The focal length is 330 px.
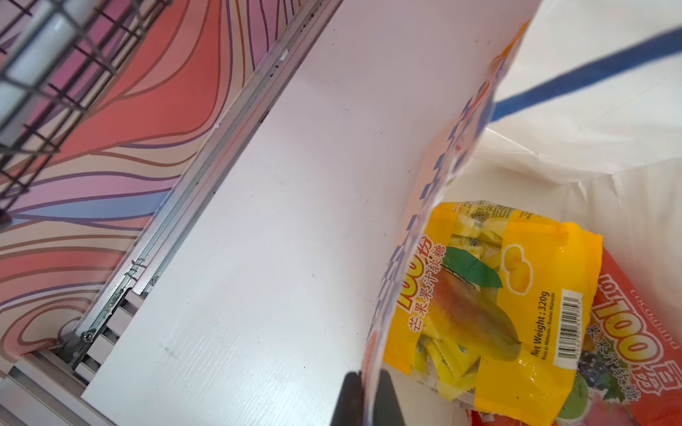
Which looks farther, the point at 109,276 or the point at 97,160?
the point at 109,276

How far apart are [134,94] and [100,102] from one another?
0.030m

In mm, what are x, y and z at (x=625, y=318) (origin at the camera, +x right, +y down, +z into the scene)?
(202, 70, 228)

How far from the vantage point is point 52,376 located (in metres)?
0.335

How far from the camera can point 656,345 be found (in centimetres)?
21.5

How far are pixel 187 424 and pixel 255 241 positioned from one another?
0.167 metres

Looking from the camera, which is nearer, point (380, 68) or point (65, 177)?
point (65, 177)

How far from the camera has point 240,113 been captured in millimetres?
415

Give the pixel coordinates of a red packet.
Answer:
(641, 377)

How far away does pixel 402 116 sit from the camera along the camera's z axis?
36.4 centimetres

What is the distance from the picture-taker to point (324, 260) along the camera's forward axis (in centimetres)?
34.1

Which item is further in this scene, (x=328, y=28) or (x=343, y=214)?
(x=328, y=28)

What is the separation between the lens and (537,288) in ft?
0.717

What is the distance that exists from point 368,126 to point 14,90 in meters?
0.299

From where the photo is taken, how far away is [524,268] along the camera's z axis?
8.78 inches

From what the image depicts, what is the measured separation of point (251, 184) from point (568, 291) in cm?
29.3

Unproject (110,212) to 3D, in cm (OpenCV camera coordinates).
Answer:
(-22.7, -0.2, 34.2)

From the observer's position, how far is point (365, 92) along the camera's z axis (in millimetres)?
369

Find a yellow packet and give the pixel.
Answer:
(498, 304)
